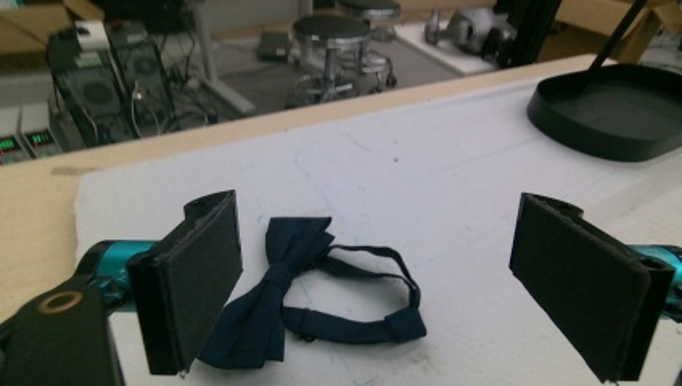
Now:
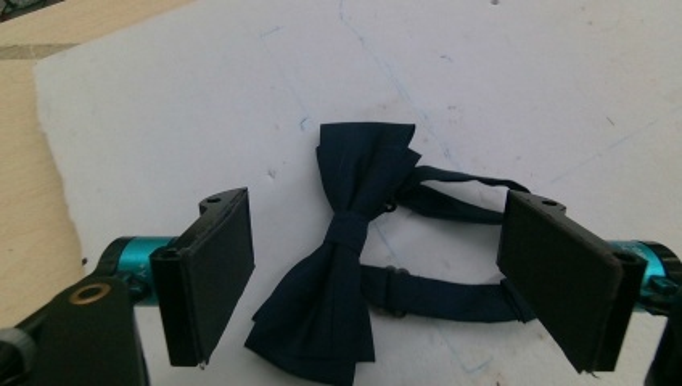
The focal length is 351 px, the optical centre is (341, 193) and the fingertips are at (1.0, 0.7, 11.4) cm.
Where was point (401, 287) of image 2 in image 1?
[312, 320]
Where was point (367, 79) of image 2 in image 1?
[307, 196]
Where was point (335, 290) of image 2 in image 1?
[261, 308]
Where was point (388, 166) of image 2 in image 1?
[310, 239]
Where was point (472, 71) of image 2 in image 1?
[377, 196]
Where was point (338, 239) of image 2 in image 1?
[269, 278]
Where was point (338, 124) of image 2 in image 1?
[282, 218]
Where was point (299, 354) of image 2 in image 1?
[229, 353]
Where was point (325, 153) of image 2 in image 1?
[270, 233]
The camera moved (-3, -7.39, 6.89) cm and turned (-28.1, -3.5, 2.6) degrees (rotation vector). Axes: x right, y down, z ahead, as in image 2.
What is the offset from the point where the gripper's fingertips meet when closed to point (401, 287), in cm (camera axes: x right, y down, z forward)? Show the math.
Match in image 1: (312, 320)
Lens distortion: small
With the camera's turn undone = (312, 320) rotated by (28.1, 3.5, -2.6) degrees = (336, 143)
Shift in y = 143 - 287 = -144 px
Pixels from centre = 143 - 193 = -50 px
Depth = (focal length × move down - pixels from centre × move ahead) / shift = (351 × (-7.39) - (-50) × 6.89) / (-144) = (-2593.89 - (-344.5)) / (-144) = -2249.39 / (-144) = 15.6 cm
Right of the camera = (x - centre x) × depth / focal length = (401 - 341) × 15.6 / 351 = 2.7 cm
Down from the camera = (y - centre y) × depth / focal length = (287 - 193) × 15.6 / 351 = 4.2 cm
Offset = (right, down, depth) - fingertips = (2.7, 4.2, 15.6) - (1.0, 0.7, 11.4) = (1.7, 3.5, 4.2) cm
Would closing now pinch that exact spot? no
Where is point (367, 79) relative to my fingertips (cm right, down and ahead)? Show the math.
Match in image 1: (307, 196)
Lens distortion: small
With the camera's turn undone = (307, 196) rotated by (28.1, 3.5, -2.6) degrees = (322, 11)
Shift in y = 11 - 79 = -68 px
Pixels from centre = 11 - 193 = -182 px
Depth = (focal length × move down - pixels from centre × move ahead) / shift = (351 × (-7.39) - (-182) × 6.89) / (-68) = (-2593.89 - (-1253.98)) / (-68) = -1339.91 / (-68) = 19.7 cm
Right of the camera = (x - centre x) × depth / focal length = (367 - 341) × 19.7 / 351 = 1.5 cm
Down from the camera = (y - centre y) × depth / focal length = (79 - 193) × 19.7 / 351 = -6.4 cm
Offset = (right, down, depth) - fingertips = (1.5, -6.4, 19.7) - (1.0, 0.7, 11.4) = (0.5, -7.1, 8.3) cm
Would closing now pinch that exact spot? no
